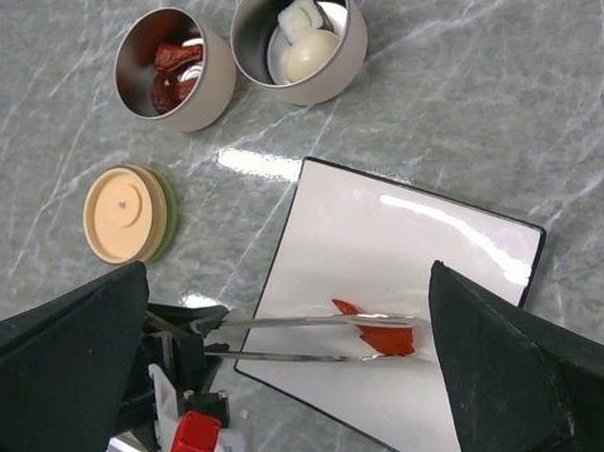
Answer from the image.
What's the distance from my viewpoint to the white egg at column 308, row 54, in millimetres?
I'd estimate 444 mm.

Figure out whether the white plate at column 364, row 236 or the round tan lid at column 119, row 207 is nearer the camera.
It looks like the white plate is nearer.

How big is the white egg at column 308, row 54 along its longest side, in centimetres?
Around 5.5 cm long.

